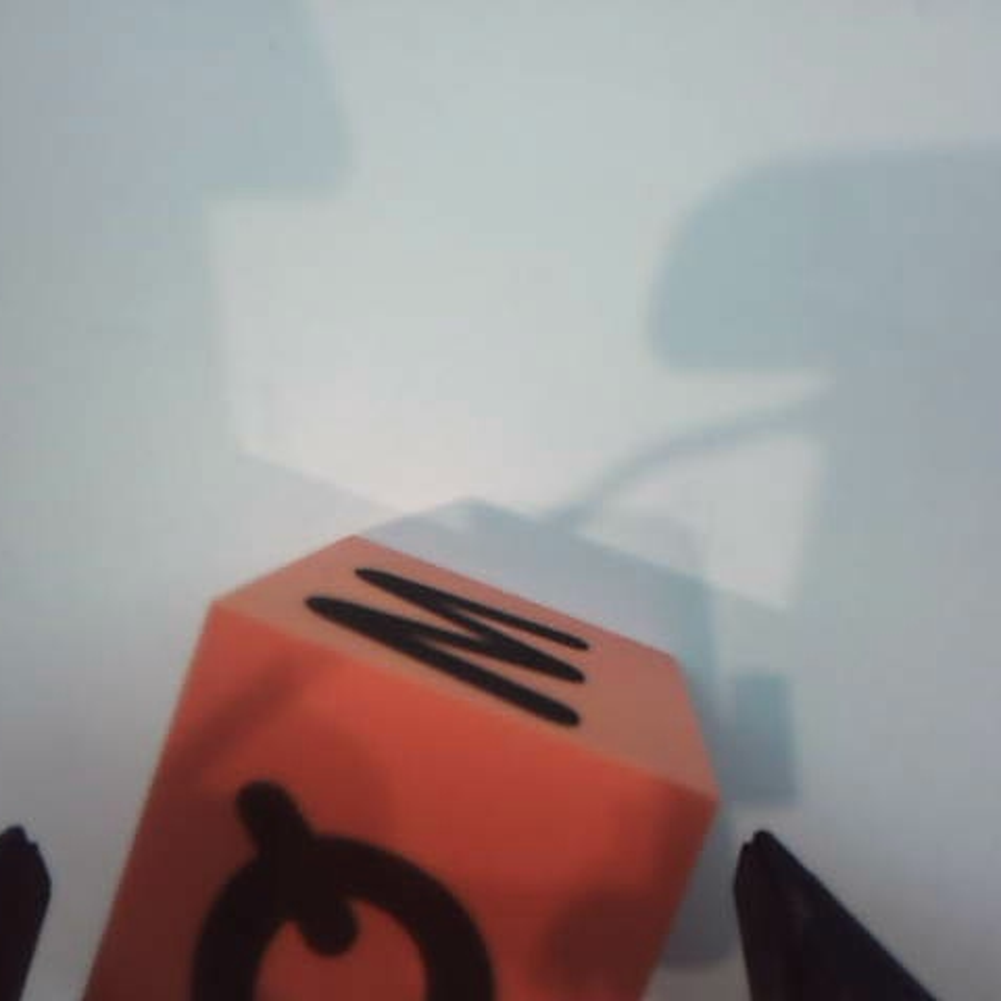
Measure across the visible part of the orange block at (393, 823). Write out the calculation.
True size ~ 5.1 cm
Endpoints: (165, 750), (672, 913)
Size in pixels = sqrt((672 - 165)**2 + (913 - 750)**2) = 533 px
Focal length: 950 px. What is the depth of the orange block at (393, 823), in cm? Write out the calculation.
Depth = focal length * true size / size in pixels = 950 * 5.1 / 533 = 9.1 cm
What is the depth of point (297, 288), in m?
0.14
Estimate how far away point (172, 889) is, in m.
0.09
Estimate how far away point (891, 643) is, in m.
0.13
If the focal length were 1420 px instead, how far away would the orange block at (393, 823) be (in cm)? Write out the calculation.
Depth = focal length * true size / size in pixels = 1420 * 5.1 / 533 = 13.6 cm
